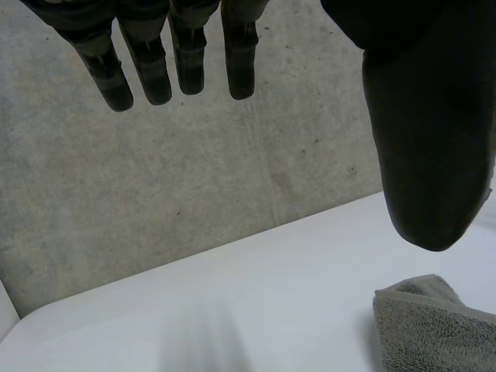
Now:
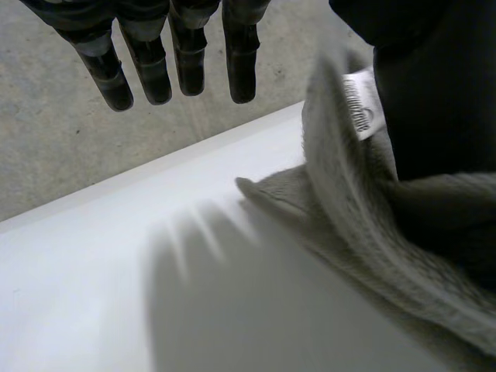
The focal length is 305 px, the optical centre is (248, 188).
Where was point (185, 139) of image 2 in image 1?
[264, 224]
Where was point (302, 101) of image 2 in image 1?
[370, 197]
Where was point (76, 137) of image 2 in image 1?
[176, 218]
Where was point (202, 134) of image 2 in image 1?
[279, 221]
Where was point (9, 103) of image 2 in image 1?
[131, 189]
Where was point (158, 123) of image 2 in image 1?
[243, 209]
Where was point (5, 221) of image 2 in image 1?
[111, 284]
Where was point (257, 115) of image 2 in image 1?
[328, 206]
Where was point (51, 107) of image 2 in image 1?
[161, 193]
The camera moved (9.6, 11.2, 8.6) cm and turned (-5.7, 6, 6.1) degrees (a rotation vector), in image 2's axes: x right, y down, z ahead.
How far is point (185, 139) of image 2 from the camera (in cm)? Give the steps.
Match in image 1: (264, 224)
Lens distortion: small
Without the rotation = (264, 224) rotated by (5.7, -6, -6.1) degrees = (234, 193)
Disparity in y = 193 - 139 = 54 px
Pixels from centre = 193 - 188 = 5 px
Depth = (focal length × move down - pixels from centre × move ahead) / disparity = (305 × 11.2 - 5 × 8.6) / 54 = (3416 - 43) / 54 = 3373 / 54 = 62.5 cm
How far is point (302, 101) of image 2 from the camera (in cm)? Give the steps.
Match in image 1: (370, 197)
Lens distortion: small
Without the rotation = (370, 197) rotated by (5.7, -6, -6.1) degrees = (333, 156)
Disparity in y = 156 - 101 = 55 px
Pixels from centre = 156 - 188 = -32 px
Depth = (focal length × move down - pixels from centre × move ahead) / disparity = (305 × 11.2 - (-32) × 8.6) / 55 = (3416 - (-275.2)) / 55 = 3691.2 / 55 = 67.1 cm
